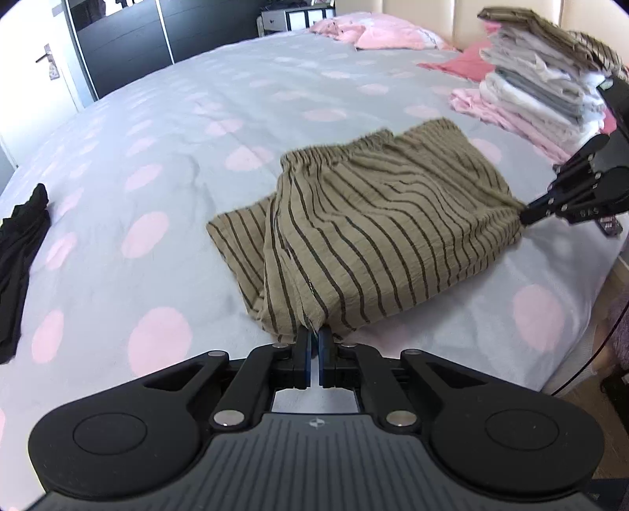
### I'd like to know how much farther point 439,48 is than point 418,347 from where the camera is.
About 0.658 m.

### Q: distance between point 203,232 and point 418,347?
About 0.246 m.

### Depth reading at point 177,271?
About 0.277 m.

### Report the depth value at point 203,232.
About 0.307 m.

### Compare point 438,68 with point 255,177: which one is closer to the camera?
Point 255,177.

